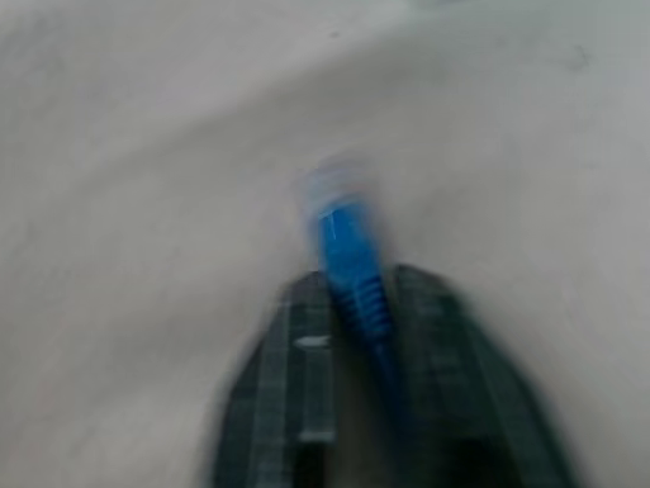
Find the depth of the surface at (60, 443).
9.2 cm
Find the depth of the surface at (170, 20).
15.5 cm
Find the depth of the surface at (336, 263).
9.4 cm
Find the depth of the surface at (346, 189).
11.4 cm
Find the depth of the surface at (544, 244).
10.4 cm
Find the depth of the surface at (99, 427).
9.3 cm
